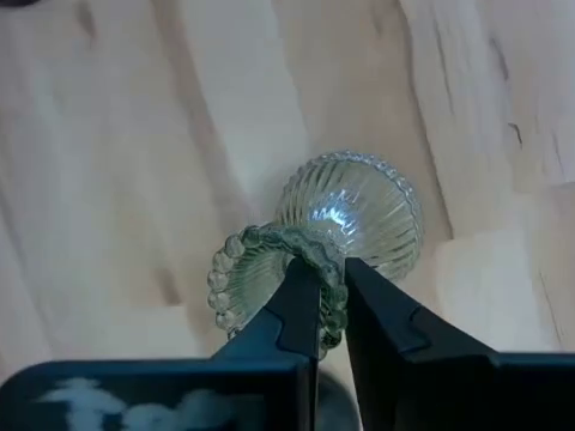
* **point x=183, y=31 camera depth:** 192 millimeters
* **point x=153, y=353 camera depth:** 221 millimeters
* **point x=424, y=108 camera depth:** 180 millimeters
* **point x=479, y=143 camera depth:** 178 millimeters
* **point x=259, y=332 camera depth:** 66 millimeters
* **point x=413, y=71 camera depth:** 178 millimeters
